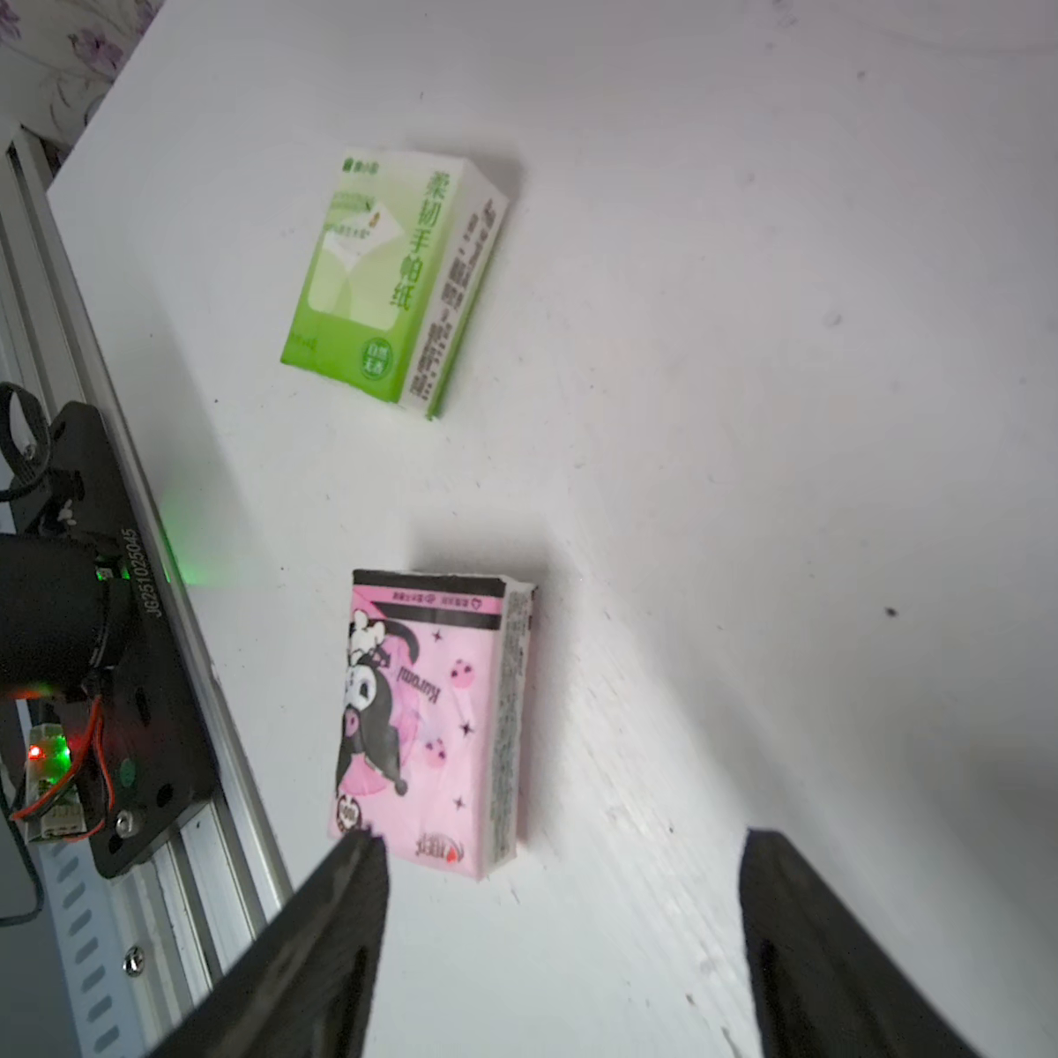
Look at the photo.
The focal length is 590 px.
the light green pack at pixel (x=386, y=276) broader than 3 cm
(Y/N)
Y
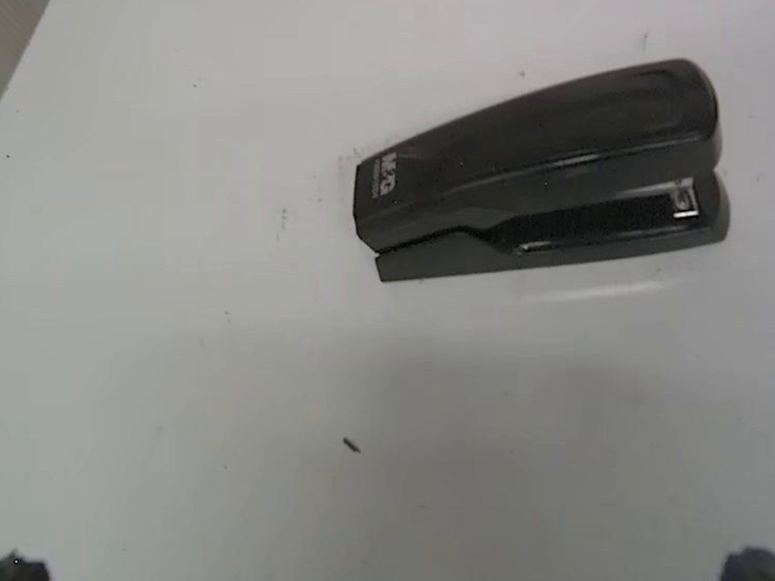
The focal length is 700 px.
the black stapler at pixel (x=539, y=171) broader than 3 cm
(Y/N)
Y
